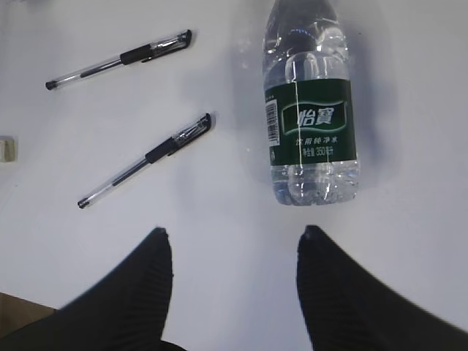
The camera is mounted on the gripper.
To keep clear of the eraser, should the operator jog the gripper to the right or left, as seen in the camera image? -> Right
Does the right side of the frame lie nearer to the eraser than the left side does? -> No
